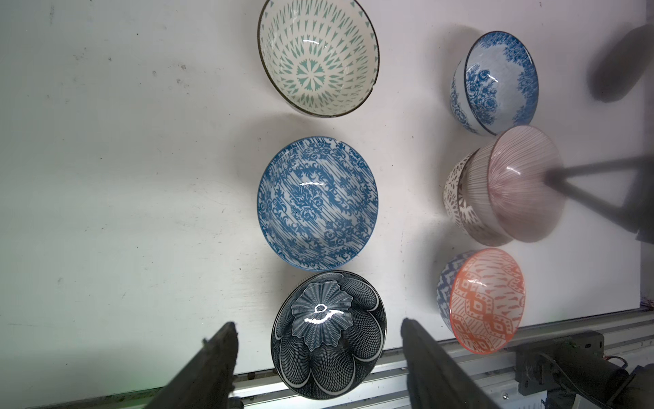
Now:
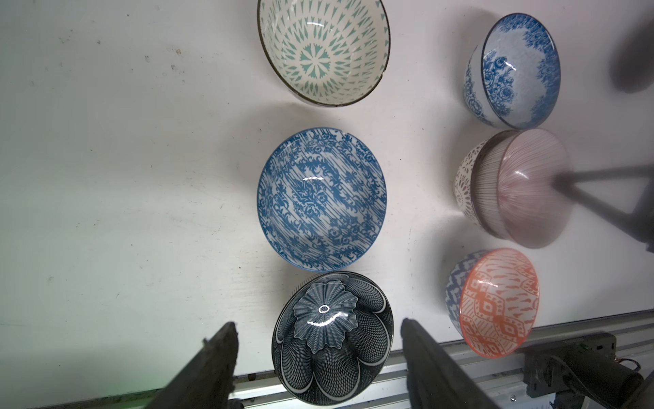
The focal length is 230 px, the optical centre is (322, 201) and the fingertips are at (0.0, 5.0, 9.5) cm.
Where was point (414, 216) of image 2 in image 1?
[406, 219]
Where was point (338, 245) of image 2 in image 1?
[333, 246]
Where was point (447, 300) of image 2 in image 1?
[438, 299]
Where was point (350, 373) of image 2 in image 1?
[345, 369]
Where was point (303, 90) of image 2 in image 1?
[299, 101]
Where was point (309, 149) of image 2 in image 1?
[305, 156]
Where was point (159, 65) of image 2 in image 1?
[165, 80]
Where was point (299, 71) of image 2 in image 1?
[296, 84]
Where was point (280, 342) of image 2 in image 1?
[279, 338]
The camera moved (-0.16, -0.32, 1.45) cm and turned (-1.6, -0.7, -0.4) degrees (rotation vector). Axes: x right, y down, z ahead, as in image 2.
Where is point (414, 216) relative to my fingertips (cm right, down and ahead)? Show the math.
Match in image 1: (406, 219)
Lens distortion: small
Corrected for the turn = (406, 219) rotated by (1.6, 0.7, 0.4) degrees = (409, 213)
Parallax in x = 409 - 414 = -5 px, too small to triangulate
Estimated depth ≈ 29.0 cm
Right of the camera ≈ 11.6 cm
Down from the camera ≈ 1.7 cm
Offset = (right, down, depth) - fingertips = (11.6, 1.7, 29.0) - (0.0, 5.0, 9.5) = (11.6, -3.3, 19.5) cm
Would closing now pinch that exact spot? no
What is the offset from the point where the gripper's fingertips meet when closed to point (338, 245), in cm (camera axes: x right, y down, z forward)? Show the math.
Match in image 1: (333, 246)
Lens distortion: small
Corrected for the turn = (333, 246) rotated by (1.6, 0.7, 0.4) degrees = (335, 239)
Parallax in y = 239 - 245 = -6 px, too small to triangulate
Estimated depth ≈ 23.1 cm
Right of the camera ≈ 1.6 cm
Down from the camera ≈ 4.1 cm
Offset = (right, down, depth) - fingertips = (1.6, 4.1, 23.1) - (0.0, 5.0, 9.5) = (1.6, -0.9, 13.6) cm
Would closing now pinch that exact spot? no
